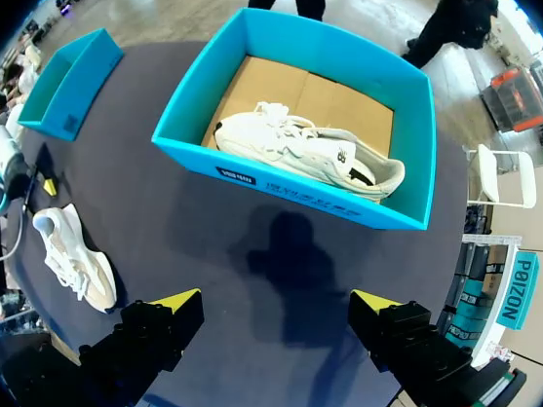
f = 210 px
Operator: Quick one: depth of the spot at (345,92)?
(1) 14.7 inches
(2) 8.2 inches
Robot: 1
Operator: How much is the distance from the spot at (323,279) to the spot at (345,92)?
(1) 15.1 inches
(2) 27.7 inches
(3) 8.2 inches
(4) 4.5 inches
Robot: 1
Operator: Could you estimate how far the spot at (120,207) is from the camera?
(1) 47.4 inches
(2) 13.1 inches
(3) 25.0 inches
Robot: 2
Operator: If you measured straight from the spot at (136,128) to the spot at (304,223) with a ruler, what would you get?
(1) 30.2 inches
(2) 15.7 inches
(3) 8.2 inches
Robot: 2
